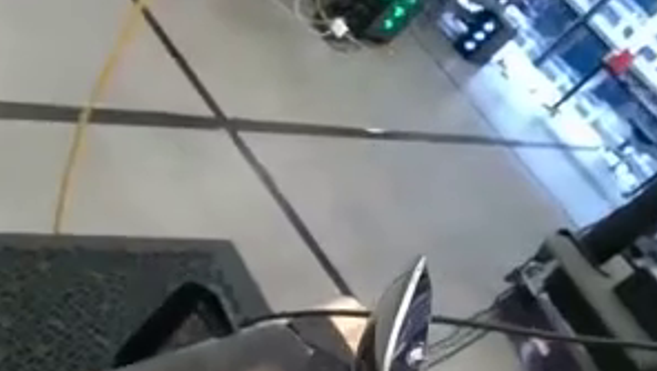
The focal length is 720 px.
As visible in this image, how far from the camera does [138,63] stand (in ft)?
8.725

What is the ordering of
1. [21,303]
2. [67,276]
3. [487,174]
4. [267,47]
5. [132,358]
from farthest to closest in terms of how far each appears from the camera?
1. [487,174]
2. [267,47]
3. [67,276]
4. [21,303]
5. [132,358]

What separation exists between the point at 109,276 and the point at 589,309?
618 mm

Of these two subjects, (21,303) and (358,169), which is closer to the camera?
(21,303)

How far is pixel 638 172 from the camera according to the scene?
16.555ft

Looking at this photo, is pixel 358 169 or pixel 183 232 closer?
pixel 183 232

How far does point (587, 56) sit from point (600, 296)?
4519mm

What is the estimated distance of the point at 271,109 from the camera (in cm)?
313.6

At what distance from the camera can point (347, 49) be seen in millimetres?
4485

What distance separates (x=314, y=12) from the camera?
14.459 feet

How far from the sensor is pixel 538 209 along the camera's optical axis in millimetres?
4874

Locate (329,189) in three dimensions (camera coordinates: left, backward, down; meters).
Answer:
(0.001, -2.982, 0.023)

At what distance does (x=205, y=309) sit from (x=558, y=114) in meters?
5.049

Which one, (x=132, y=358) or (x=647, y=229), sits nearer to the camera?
(x=132, y=358)

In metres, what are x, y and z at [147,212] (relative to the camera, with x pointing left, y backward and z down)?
(0.530, -2.072, 0.079)

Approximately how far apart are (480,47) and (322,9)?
1.540 meters

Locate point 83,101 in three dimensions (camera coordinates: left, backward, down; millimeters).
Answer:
(770, -2235, -263)

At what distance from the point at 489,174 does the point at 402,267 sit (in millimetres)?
1945

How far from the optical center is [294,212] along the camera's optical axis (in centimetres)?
264.7

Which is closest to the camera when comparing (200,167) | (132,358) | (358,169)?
(132,358)

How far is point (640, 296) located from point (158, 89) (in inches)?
79.77

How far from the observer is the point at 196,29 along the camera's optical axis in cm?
318.5

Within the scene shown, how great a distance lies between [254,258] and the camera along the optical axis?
7.486 feet
